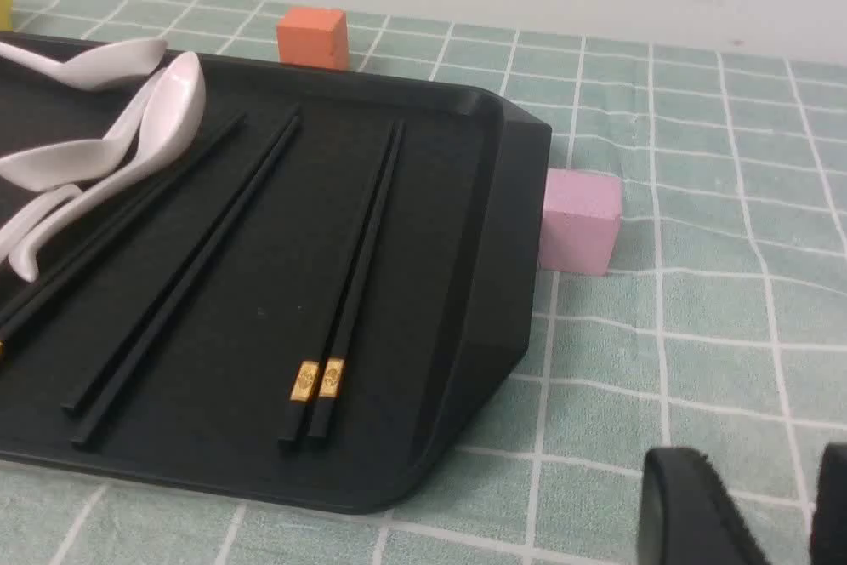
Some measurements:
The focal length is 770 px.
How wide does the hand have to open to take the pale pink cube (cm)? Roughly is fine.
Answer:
3 centimetres.
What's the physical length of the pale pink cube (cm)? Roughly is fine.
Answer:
5 centimetres.
